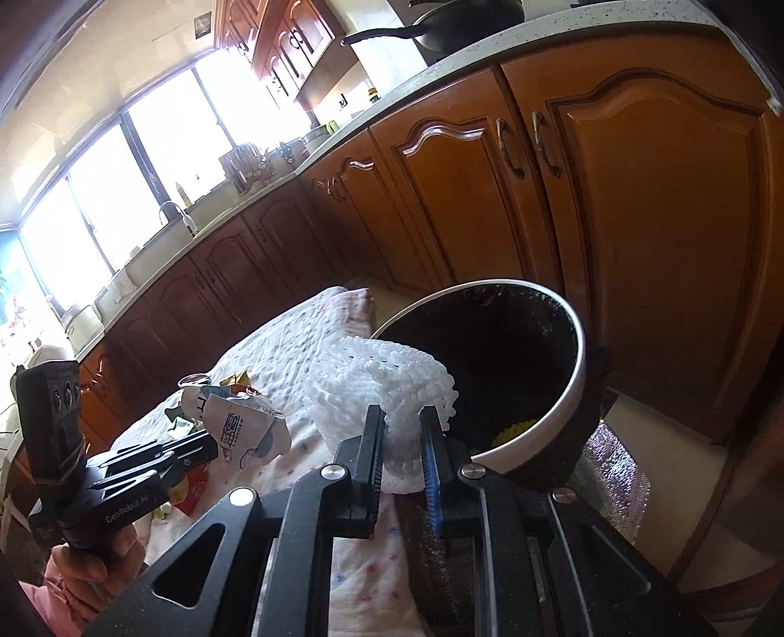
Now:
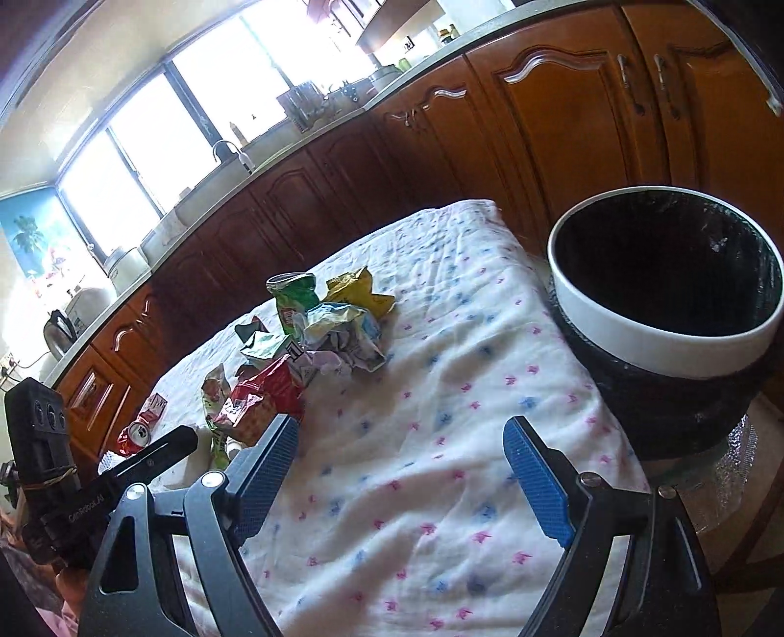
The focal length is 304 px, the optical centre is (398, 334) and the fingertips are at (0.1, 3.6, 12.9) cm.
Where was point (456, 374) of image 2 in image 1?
[285, 463]
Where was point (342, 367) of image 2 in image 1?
[223, 452]
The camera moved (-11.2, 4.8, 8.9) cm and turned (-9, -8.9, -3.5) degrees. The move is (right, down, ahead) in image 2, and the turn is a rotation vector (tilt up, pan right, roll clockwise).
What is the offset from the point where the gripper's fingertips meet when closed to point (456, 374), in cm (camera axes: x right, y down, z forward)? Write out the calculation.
In image 1: (285, 463)
Lens distortion: too large to triangulate
Depth by eye ~ 20.2 cm
Right of the camera = (x - centre x) * depth / focal length = (456 - 398) * 20.2 / 304 = 3.9 cm
Down from the camera = (y - centre y) * depth / focal length = (374 - 334) * 20.2 / 304 = 2.7 cm
Offset = (right, down, depth) - fingertips = (3.9, 2.7, 20.2) - (0.1, 3.6, 12.9) = (3.8, -0.9, 7.3) cm
Is that point where the fingertips would close? no
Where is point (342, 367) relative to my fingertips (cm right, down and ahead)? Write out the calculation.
In image 1: (223, 452)
Lens distortion: too large to triangulate
Depth by eye ~ 23.4 cm
Right of the camera = (x - centre x) * depth / focal length = (342 - 398) * 23.4 / 304 = -4.3 cm
Down from the camera = (y - centre y) * depth / focal length = (367 - 334) * 23.4 / 304 = 2.5 cm
Offset = (right, down, depth) - fingertips = (-4.3, 2.5, 23.4) - (0.1, 3.6, 12.9) = (-4.4, -1.1, 10.5) cm
Is that point where the fingertips would close? no
